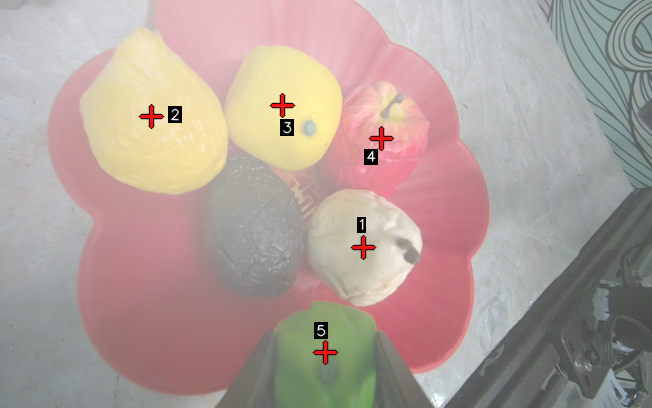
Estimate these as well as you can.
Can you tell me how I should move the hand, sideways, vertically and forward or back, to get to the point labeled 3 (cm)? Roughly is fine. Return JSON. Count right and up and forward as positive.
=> {"right_cm": -2, "up_cm": 8, "forward_cm": 6}
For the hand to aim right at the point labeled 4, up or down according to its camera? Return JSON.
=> {"result": "up"}
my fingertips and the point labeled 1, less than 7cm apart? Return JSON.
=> {"result": true}
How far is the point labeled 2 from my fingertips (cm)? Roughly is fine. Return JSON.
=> {"result_cm": 11}
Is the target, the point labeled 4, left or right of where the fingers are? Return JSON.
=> {"result": "right"}
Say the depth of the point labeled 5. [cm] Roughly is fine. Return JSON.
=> {"result_cm": 8}
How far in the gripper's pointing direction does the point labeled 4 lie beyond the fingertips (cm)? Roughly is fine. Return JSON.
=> {"result_cm": 7}
